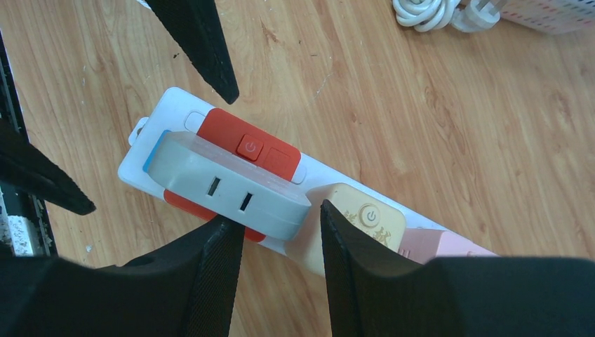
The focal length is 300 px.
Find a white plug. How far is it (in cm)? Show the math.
Pixel: (195, 168)
Opposite edges: (156, 149), (302, 222)
Size in the image = sqrt((302 - 156)^2 + (222 - 149)^2) = 163 px
True size ≈ 6.0 cm
Distance = focal length * true size / size in the image = 300 * 6.0 / 163 = 11.0 cm
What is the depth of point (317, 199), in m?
0.192
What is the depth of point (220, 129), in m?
0.167
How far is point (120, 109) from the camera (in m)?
0.237
